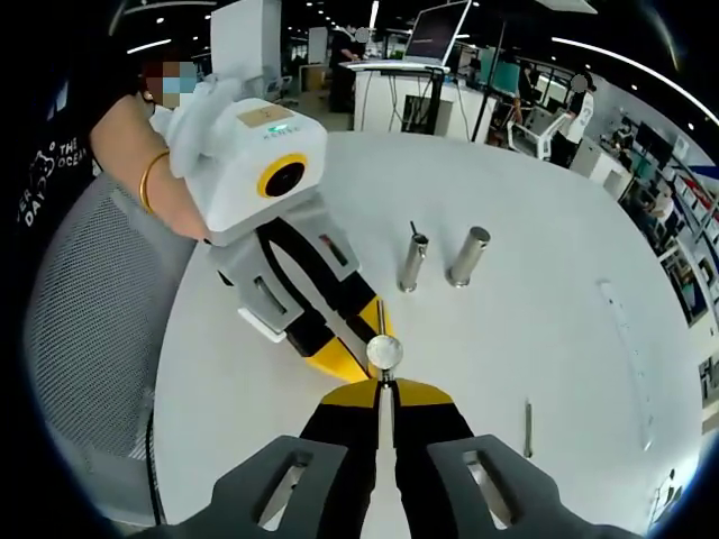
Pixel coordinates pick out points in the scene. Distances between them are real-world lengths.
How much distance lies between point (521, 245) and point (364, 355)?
0.255m

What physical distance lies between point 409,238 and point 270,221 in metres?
0.170

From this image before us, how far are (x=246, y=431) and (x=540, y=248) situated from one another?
0.405 metres

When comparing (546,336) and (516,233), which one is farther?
(516,233)

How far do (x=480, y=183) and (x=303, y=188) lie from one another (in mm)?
353

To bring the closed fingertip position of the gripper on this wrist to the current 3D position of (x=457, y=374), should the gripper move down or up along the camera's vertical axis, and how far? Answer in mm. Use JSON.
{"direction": "down", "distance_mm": 23}

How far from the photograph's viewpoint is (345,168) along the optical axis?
0.361 meters

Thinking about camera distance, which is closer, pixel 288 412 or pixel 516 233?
pixel 288 412

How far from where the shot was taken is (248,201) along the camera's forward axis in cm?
9.7

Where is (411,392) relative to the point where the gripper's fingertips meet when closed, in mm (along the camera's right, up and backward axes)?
(12, 11, 33)

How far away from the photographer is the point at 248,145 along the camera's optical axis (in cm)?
7.3

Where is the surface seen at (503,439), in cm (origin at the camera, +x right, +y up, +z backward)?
(10.8, -13.9, -14.1)

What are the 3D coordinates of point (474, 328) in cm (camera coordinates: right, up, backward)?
(9.4, -5.1, -20.6)

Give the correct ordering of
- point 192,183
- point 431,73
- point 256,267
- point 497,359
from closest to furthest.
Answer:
point 192,183, point 256,267, point 497,359, point 431,73

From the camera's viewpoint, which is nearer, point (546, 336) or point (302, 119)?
point (302, 119)

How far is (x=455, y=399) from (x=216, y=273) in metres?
0.268

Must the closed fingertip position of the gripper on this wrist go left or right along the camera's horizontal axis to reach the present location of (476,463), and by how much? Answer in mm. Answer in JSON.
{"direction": "right", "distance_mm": 24}

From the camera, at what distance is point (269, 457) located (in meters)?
0.046

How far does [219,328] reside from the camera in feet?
0.612

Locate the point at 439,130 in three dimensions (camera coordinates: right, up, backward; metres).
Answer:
(0.589, 1.288, -1.811)

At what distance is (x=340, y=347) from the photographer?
0.448 feet

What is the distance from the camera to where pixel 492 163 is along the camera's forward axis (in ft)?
1.444

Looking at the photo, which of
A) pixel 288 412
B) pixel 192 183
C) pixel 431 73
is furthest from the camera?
pixel 431 73

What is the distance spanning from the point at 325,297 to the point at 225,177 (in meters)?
0.103

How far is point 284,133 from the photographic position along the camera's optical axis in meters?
0.081

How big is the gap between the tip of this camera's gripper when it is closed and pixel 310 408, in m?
0.073

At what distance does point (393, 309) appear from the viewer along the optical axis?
0.702ft
